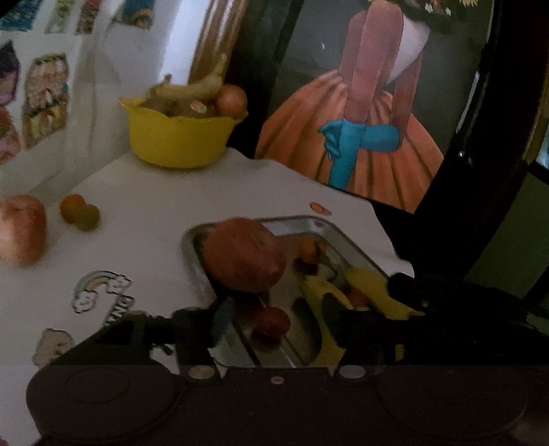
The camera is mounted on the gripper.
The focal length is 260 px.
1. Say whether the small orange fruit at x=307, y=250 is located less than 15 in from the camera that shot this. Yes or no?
Yes.
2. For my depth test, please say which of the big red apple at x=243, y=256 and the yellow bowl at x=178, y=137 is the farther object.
yellow bowl
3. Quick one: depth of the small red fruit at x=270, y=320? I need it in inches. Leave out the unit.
7.4
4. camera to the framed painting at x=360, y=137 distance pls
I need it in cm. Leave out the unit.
70.9
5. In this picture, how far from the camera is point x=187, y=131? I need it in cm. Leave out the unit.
32.2
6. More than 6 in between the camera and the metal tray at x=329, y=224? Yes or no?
Yes.
